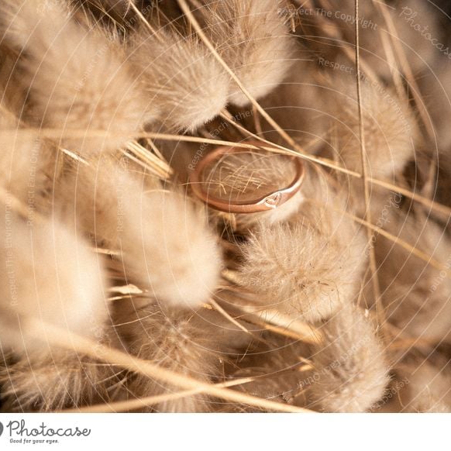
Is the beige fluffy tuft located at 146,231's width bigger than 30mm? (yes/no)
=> no
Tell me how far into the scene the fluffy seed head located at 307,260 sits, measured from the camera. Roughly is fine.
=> I'd estimate 9cm.
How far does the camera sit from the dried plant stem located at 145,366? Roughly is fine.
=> Its depth is about 9cm.
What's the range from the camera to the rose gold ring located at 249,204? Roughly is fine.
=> The camera is 9cm from the rose gold ring located at 249,204.
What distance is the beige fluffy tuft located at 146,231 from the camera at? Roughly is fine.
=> Roughly 9cm.
